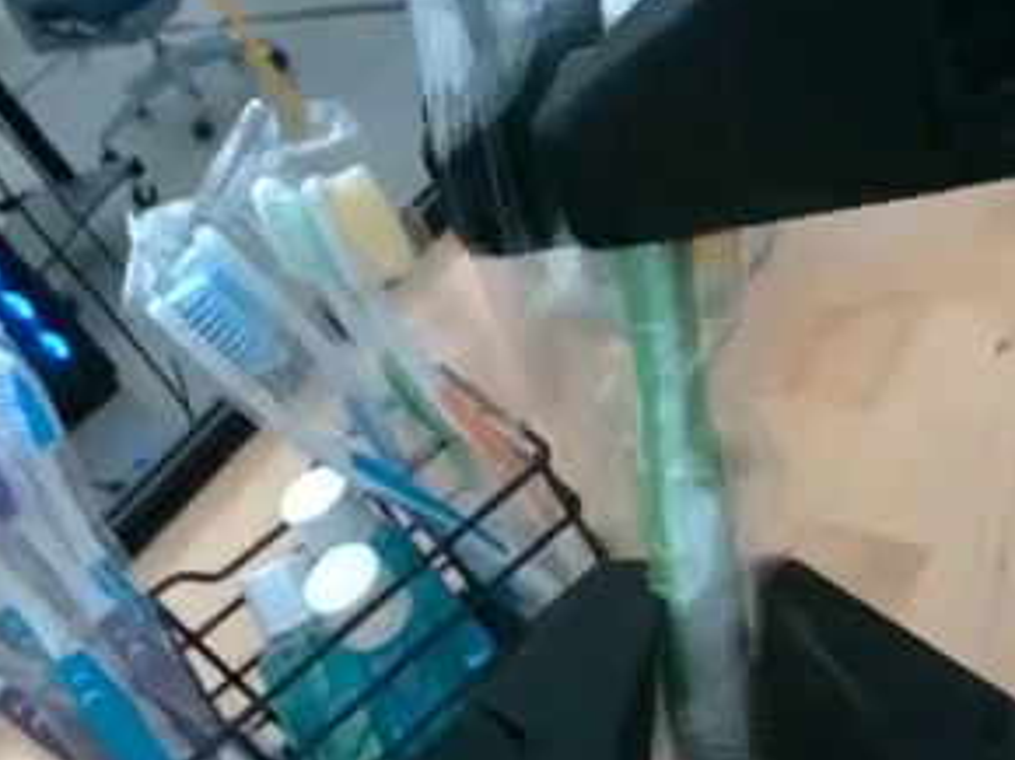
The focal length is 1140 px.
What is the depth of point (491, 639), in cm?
32.8
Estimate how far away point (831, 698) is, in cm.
8.0
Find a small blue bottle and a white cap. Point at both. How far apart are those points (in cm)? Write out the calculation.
Small blue bottle: at (344, 758), depth: about 31.4 cm
White cap: at (344, 579), depth: about 30.3 cm
Offset across the image: about 5.1 cm
Depth offset = 31.4 - 30.3 = 1.1 cm
Total distance = sqrt(offset across the image^2 + depth offset^2) = sqrt(5.1^2 + 1.1^2) = 5.2 cm
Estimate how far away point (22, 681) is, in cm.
28.3
